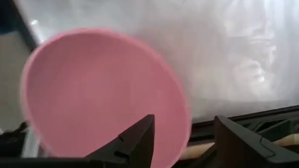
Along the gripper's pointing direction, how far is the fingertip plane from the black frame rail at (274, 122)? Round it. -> 5 cm.
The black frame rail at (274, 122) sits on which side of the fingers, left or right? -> Right.
